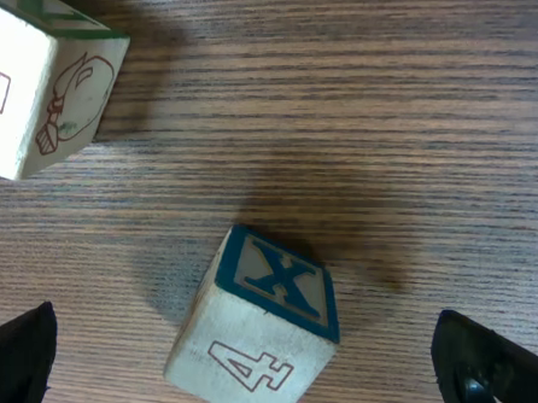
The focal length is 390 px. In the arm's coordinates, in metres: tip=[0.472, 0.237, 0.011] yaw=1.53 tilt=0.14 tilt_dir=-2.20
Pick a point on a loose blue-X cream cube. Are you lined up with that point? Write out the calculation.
Loose blue-X cream cube: at (261, 320)
Spot straight below the gripper: (244, 328)
Error right in the picture ≈ 0.005 m
Error up in the picture ≈ 0.012 m
Picture right, in the arm's axes = (cos(yaw), sin(yaw)) = (cos(1.53), sin(1.53)) = (0.041, 0.999)
Picture up, in the arm's axes = (-sin(yaw), cos(yaw)) = (-0.999, 0.041)
Move = error right × picture right + error up × picture up = 0.005 × (0.041, 0.999) + 0.012 × (-0.999, 0.041) = (-0.012, 0.005) m
Target = tip + move = (0.472, 0.237) + (-0.012, 0.005) = (0.460, 0.242) m
Distance to move = √((-0.012)² + 0.005²) = 0.013 m
Lined up (within 0.02 m)? 0.013 < 0.02, so yes
